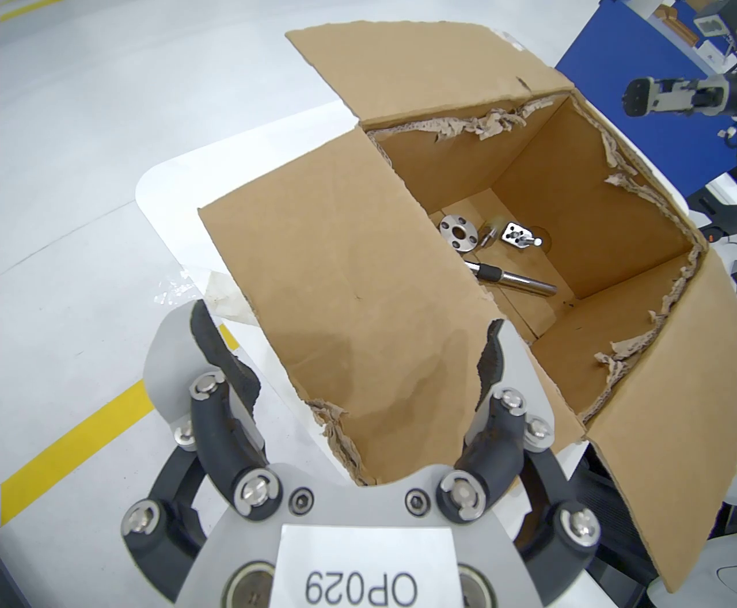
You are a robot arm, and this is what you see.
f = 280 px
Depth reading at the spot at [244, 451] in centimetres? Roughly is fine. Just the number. 7
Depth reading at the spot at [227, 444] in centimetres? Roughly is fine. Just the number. 7
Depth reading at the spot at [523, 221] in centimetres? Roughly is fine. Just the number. 41
